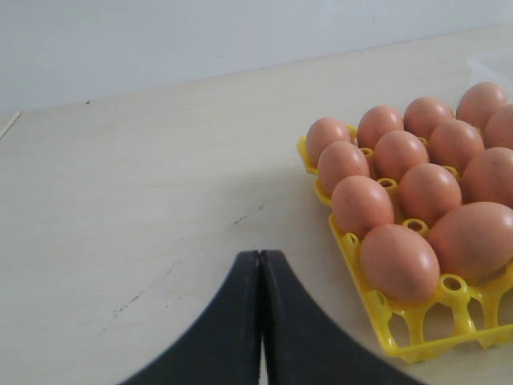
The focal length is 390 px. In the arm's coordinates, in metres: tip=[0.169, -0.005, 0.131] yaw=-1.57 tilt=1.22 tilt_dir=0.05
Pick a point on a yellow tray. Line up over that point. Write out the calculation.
Yellow tray: at (401, 341)
Spot straight below the gripper: below the image
Error right in the image ≈ 0.072 m
Error up in the image ≈ 0.051 m
Image right, in the arm's axes = (cos(yaw), sin(yaw)) = (cos(-1.57), sin(-1.57)) = (0.001, -1.000)
Image up, in the arm's axes = (-sin(yaw), cos(yaw)) = (1.000, 0.001)
Move = error right × image right + error up × image up = 0.072 × (0.001, -1.000) + 0.051 × (1.000, 0.001) = (0.051, -0.072) m
Target = tip + move = (0.169, -0.005) + (0.051, -0.072) = (0.220, -0.077) m
Distance to move = √(0.051² + (-0.072)²) = 0.088 m
Lined up to begin with (within 0.02 m)? 0.088 ≥ 0.02, so no
